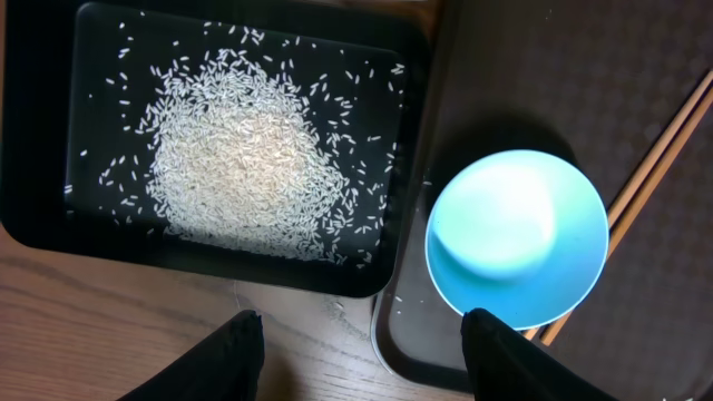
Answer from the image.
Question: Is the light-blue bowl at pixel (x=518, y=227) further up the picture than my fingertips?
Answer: Yes.

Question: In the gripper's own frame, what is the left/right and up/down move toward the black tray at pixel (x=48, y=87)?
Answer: Left by 220 millimetres, then up by 33 millimetres.

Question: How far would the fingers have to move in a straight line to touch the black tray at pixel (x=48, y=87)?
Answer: About 294 millimetres.

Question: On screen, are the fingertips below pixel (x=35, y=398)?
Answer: No.

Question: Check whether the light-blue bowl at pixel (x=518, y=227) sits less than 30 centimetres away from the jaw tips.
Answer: Yes.

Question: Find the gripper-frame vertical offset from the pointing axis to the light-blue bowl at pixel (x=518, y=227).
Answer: Down by 69 millimetres.

